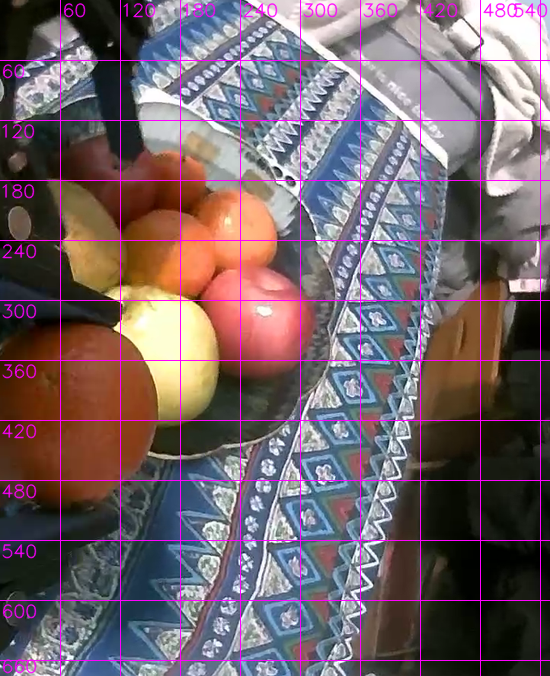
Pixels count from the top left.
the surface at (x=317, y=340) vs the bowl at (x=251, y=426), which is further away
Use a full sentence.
Looking at the surface at (x=317, y=340) and the bowl at (x=251, y=426), the one further back is the surface at (x=317, y=340).
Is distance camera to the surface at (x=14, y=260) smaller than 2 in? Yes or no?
no
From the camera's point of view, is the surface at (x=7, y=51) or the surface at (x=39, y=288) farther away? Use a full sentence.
Comparing the surface at (x=39, y=288) with the surface at (x=7, y=51), the object at greater depth is the surface at (x=7, y=51).
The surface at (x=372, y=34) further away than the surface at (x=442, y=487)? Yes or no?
no
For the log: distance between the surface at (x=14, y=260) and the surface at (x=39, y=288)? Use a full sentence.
From the surface at (x=14, y=260) to the surface at (x=39, y=288) it is 0.4 in.
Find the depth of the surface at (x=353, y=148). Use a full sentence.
Relative to the camera, the surface at (x=353, y=148) sits at a depth of 18.7 in.
